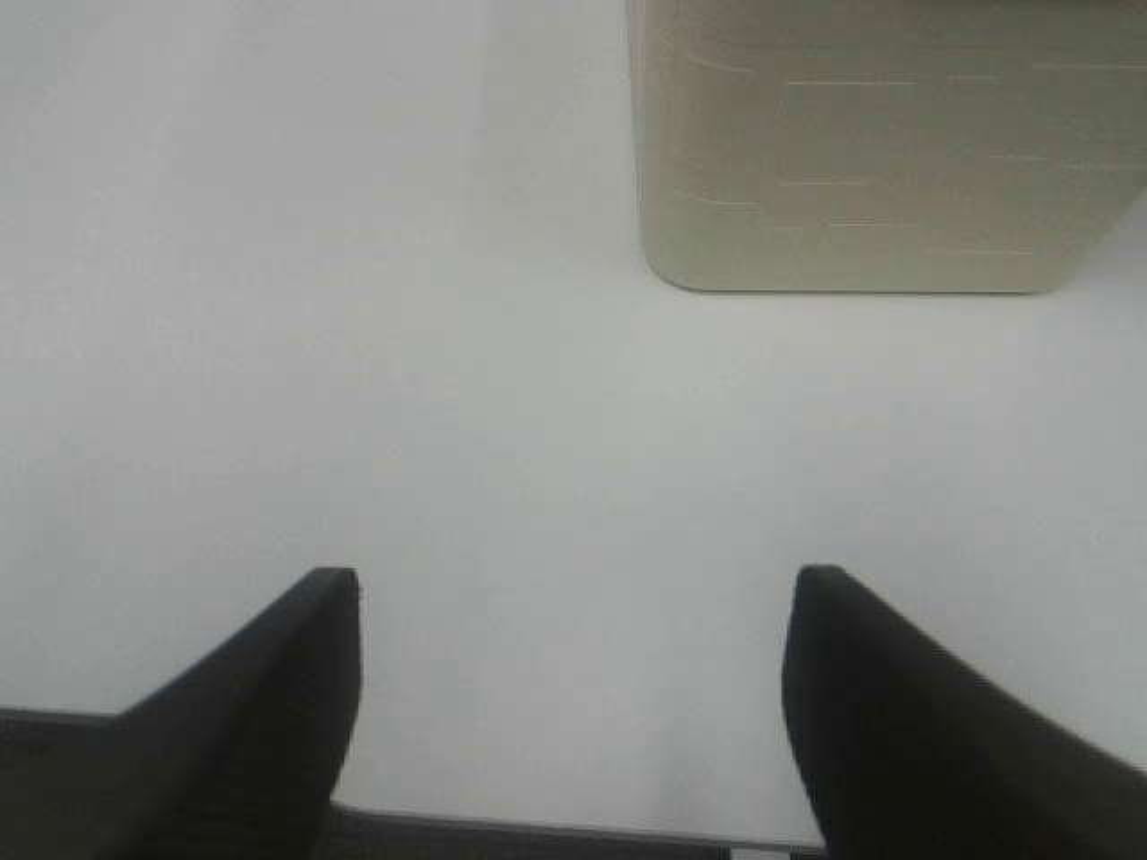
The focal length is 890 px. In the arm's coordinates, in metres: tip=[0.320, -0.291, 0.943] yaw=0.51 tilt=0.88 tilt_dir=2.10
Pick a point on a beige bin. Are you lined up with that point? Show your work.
Beige bin: pixel (889, 154)
Spot straight below the gripper: (579, 795)
Gap right in the picture ≈ 0.120 m
Gap up in the picture ≈ 0.212 m
Picture right, in the arm's axes = (cos(yaw), sin(yaw)) = (cos(0.51), sin(0.51)) = (0.873, 0.488)
Picture up, in the arm's axes = (-sin(yaw), cos(yaw)) = (-0.488, 0.873)
Move = gap right * picture right + gap up * picture up = 0.120 * (0.873, 0.488) + 0.212 * (-0.488, 0.873) = (0.001, 0.244) m
Target = tip + move = (0.320, -0.291) + (0.001, 0.244) = (0.321, -0.047) m
Length of the move = sqrt(0.001^2 + 0.244^2) = 0.244 m
Lined up (within 0.02 m)? 0.244 >= 0.02, so no
